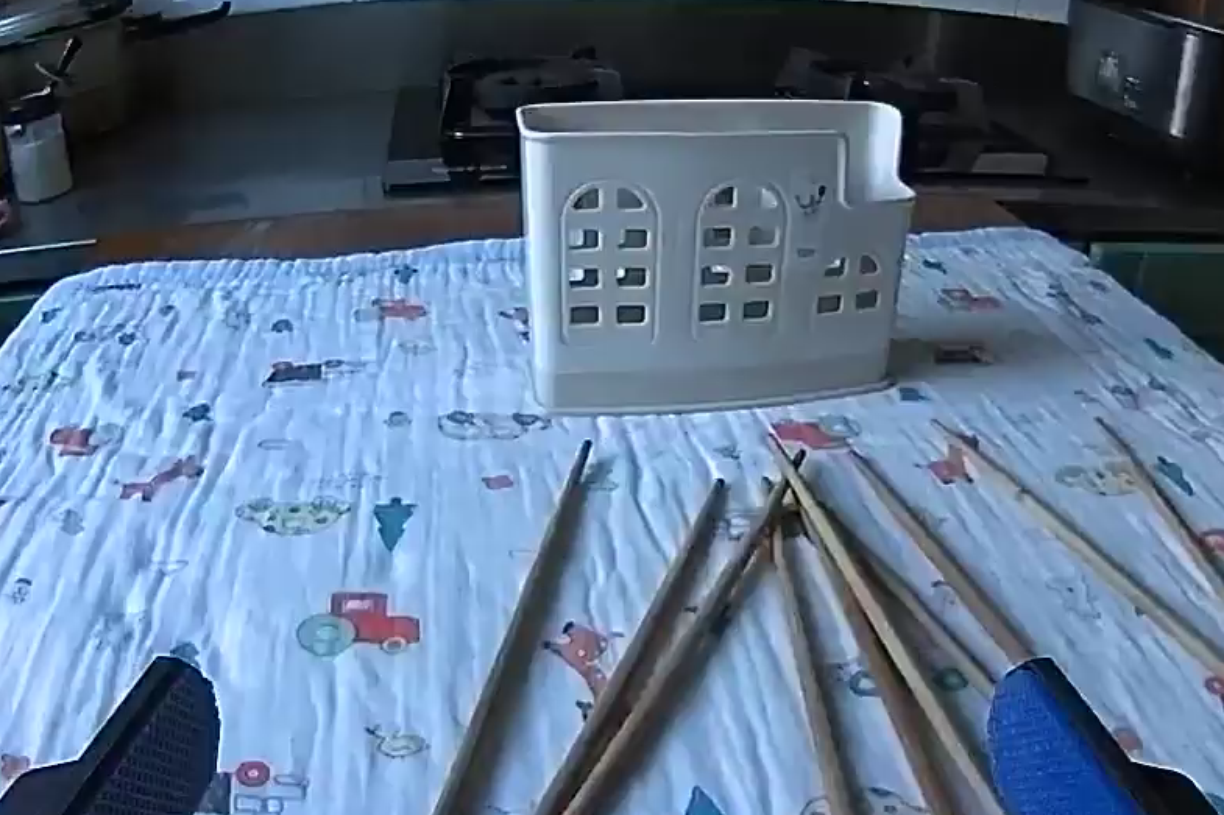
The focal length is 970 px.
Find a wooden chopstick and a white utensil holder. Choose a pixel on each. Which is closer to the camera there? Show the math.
Wooden chopstick: pixel (555, 533), depth ≈ 39.0 cm
White utensil holder: pixel (711, 251), depth ≈ 44.2 cm
Compare the depths: 39.0 < 44.2
Answer: wooden chopstick
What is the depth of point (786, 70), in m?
1.173
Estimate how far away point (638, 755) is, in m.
0.292
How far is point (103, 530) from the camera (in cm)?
38.1
